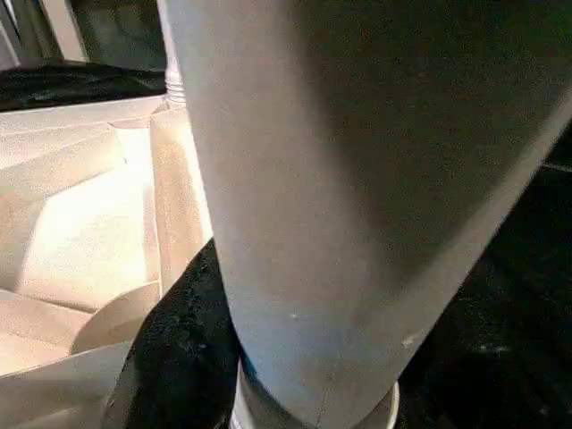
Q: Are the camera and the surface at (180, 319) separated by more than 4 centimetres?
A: Yes.
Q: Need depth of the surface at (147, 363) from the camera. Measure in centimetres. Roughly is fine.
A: 6 centimetres.
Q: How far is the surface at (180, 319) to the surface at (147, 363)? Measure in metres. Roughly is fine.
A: 0.01 metres.
